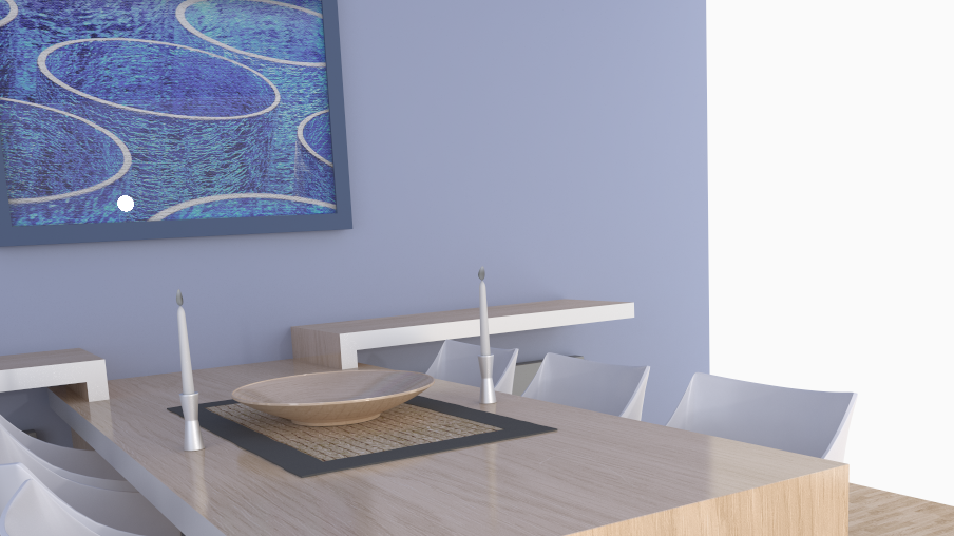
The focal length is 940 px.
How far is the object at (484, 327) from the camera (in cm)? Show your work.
Endpoints: (480, 269), (487, 404)
Actual span: about 34.5 cm
Apparent span = sqrt((487 - 480)^2 + (404 - 269)^2) = 135 px
Distance from the camera = focal length * actual span / apparent span = 940 * 34.5 / 135 = 240.2 cm
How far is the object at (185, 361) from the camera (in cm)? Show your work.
Endpoints: (180, 291), (193, 451)
Actual span: about 34.4 cm
Apparent span = sqrt((193 - 180)^2 + (451 - 291)^2) = 161 px
Distance from the camera = focal length * actual span / apparent span = 940 * 34.4 / 161 = 200.8 cm
